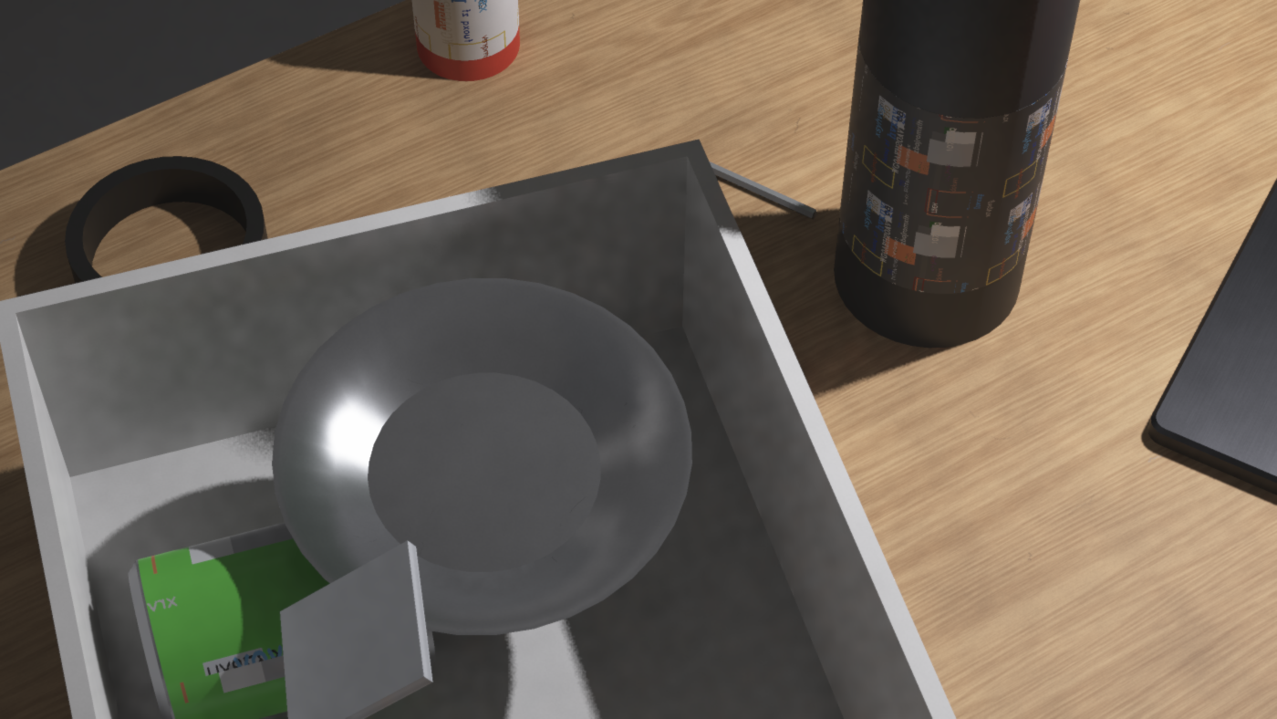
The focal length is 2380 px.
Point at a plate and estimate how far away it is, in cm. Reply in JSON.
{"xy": [485, 451], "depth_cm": 96.3}
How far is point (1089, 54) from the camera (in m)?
1.213
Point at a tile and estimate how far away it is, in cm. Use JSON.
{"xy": [358, 640], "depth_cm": 88.5}
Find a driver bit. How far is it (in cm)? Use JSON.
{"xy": [763, 192], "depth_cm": 115.1}
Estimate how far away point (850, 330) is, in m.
1.105
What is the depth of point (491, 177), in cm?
116.2
